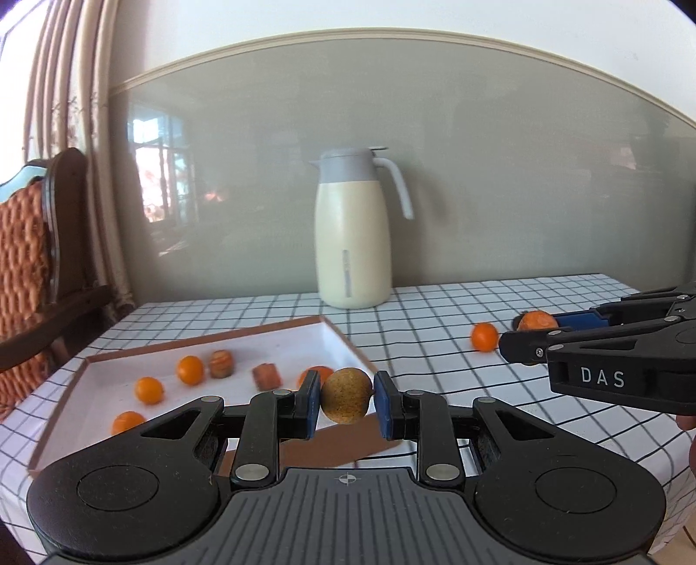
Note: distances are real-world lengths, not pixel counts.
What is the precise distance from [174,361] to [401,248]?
49.6 cm

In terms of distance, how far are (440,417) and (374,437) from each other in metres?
0.180

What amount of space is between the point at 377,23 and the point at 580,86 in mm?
545

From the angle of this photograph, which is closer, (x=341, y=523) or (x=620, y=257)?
(x=341, y=523)

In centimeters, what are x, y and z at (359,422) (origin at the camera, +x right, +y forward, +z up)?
(0.8, 23.5, -9.2)

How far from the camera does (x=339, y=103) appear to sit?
585 millimetres

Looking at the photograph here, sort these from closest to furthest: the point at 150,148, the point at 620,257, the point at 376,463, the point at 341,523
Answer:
the point at 341,523
the point at 376,463
the point at 150,148
the point at 620,257

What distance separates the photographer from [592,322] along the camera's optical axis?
0.151 m

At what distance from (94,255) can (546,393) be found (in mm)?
906

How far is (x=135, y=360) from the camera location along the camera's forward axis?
35.0 cm

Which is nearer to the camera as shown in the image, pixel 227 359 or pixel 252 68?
pixel 227 359

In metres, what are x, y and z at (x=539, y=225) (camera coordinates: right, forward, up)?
(0.453, 0.666, 0.179)

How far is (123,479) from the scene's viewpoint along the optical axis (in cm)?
4.9

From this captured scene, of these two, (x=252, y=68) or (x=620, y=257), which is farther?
(x=620, y=257)

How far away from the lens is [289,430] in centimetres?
10.0

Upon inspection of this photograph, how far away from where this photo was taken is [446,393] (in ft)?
1.070

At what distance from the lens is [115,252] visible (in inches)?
24.94

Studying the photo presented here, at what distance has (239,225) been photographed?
665 millimetres

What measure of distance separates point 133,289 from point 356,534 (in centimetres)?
86.1

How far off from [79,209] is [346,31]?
720 millimetres

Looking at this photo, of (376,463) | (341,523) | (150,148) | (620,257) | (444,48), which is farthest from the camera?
(620,257)

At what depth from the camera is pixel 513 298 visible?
0.566 metres

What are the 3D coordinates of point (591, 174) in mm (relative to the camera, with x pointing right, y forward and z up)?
(627, 621, 326)
